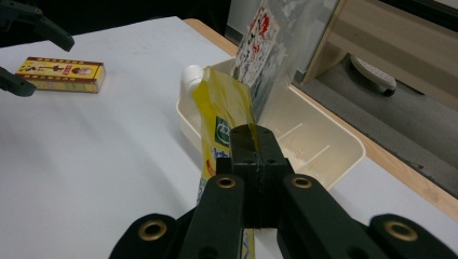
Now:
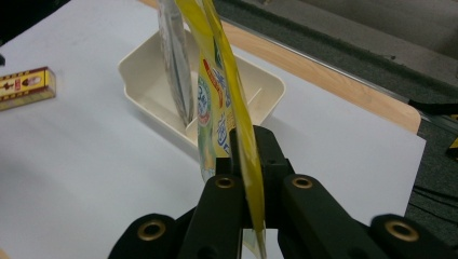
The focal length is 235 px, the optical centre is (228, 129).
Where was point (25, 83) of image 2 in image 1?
[75, 71]
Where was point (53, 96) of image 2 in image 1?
[95, 92]
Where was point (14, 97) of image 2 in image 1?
[58, 80]
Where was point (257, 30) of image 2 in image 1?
hidden
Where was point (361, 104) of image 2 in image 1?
[426, 199]
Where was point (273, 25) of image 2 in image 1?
hidden
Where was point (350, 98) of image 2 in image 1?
[412, 189]
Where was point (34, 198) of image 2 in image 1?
[24, 192]
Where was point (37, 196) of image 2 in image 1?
[29, 192]
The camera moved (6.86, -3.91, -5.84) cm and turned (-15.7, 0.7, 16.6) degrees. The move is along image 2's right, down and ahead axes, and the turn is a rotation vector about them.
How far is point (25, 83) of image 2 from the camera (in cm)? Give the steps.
Same point in image 1: (75, 71)
Lens distortion: small
With the camera's turn undone = (75, 71) rotated by (15.7, -0.7, -16.6) degrees = (37, 50)
Parallax in y = 50 - 83 = -33 px
Pixels from centre = 50 - 129 = -79 px
Depth = (focal length * move down - pixels from centre * move ahead) / parallax = (235 * (-3.91) - (-79) * (-5.84)) / (-33) = (-918.85 - 461.36) / (-33) = -1380.21 / (-33) = 41.8 cm
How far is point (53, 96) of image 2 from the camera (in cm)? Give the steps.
Same point in image 1: (95, 92)
Lens distortion: small
With the camera's turn undone = (95, 92) rotated by (15.7, -0.7, -16.6) degrees = (68, 66)
Parallax in y = 66 - 96 = -30 px
Pixels from centre = 66 - 129 = -63 px
Depth = (focal length * move down - pixels from centre * move ahead) / parallax = (235 * (-3.91) - (-63) * (-5.84)) / (-30) = (-918.85 - 367.92) / (-30) = -1286.77 / (-30) = 42.9 cm
